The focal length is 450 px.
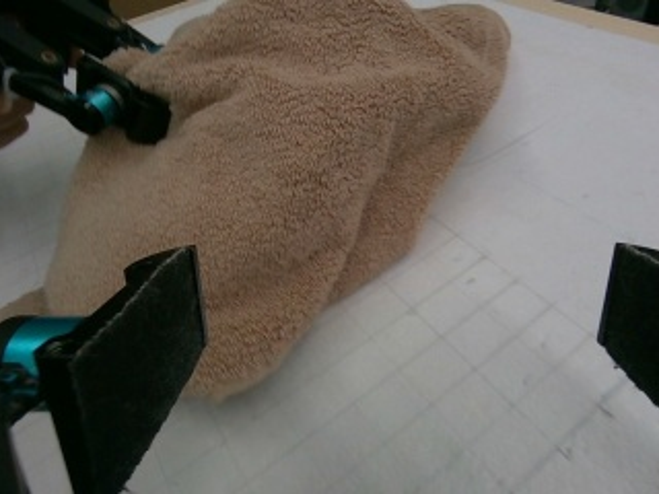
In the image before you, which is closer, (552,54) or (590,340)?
(590,340)

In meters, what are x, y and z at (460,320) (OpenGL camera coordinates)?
(0.057, -0.032, -0.192)

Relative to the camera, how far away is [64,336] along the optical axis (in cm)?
6.4

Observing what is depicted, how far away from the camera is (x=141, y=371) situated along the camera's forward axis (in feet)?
0.239

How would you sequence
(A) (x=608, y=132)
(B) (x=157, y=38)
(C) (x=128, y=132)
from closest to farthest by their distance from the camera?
(C) (x=128, y=132) → (A) (x=608, y=132) → (B) (x=157, y=38)

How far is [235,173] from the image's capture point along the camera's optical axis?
0.175 metres

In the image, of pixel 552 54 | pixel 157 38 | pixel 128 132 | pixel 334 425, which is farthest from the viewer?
pixel 157 38

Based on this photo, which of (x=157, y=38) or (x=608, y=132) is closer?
(x=608, y=132)

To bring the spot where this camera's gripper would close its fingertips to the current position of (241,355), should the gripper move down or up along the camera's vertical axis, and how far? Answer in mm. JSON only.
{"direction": "down", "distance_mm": 34}

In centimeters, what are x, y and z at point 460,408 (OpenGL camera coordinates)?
(4.9, -6.1, -16.6)

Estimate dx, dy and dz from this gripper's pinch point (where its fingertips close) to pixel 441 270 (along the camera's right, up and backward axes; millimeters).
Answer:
(39, -5, -101)

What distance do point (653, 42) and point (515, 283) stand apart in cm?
28.3

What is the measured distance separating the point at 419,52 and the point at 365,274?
10.6 cm

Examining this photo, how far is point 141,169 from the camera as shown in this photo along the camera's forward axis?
196 millimetres

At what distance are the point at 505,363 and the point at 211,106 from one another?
0.523 ft

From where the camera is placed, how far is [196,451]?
0.172m

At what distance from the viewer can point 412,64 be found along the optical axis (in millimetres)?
202

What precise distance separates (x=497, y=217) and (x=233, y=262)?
0.141m

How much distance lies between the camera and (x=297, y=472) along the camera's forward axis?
0.160 meters

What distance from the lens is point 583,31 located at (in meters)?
0.366

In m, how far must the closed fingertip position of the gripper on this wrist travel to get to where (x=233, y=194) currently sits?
0.084

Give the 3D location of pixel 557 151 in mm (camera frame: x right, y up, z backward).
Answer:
(137, 58, -261)

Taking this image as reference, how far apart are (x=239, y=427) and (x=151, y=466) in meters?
0.035

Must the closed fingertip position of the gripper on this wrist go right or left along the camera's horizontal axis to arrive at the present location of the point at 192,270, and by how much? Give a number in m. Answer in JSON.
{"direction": "left", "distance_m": 0.042}

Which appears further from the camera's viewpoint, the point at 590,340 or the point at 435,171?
the point at 435,171

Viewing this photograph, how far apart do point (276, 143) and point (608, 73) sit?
0.917 feet

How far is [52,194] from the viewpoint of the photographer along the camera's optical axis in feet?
1.018
